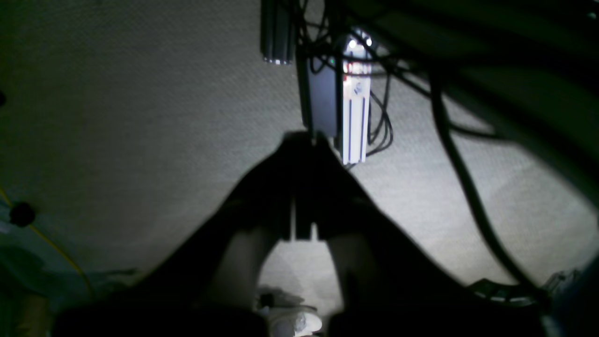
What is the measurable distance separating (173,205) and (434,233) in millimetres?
945

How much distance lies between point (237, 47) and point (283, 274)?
923 mm

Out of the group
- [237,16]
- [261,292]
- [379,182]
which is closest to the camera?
[237,16]

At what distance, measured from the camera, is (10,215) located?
777mm

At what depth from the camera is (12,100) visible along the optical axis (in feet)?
1.902

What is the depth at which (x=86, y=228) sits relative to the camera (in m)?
0.863

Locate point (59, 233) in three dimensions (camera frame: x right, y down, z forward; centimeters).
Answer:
(-85.7, 21.9, 87.4)

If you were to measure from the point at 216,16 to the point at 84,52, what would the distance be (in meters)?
0.296

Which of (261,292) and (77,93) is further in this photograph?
(261,292)

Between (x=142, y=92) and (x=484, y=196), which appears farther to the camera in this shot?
(x=484, y=196)

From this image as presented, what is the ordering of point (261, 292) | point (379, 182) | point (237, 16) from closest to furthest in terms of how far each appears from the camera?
point (237, 16)
point (379, 182)
point (261, 292)

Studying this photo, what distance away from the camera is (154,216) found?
0.839 m

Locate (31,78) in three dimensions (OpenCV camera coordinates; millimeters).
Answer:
(-607, -206, 551)

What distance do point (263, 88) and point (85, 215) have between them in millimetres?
745

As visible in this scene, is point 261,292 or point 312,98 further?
point 261,292

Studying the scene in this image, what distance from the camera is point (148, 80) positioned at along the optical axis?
56.5 centimetres

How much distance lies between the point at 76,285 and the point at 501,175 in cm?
171.5

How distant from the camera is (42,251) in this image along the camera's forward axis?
933mm

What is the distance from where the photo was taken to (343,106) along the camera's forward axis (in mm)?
584

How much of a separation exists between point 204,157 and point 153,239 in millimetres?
450

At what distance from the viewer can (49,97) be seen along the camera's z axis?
0.579 meters

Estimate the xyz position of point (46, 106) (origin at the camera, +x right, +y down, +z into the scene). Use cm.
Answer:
(-61.1, -15.4, 59.1)

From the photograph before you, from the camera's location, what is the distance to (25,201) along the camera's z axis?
776mm
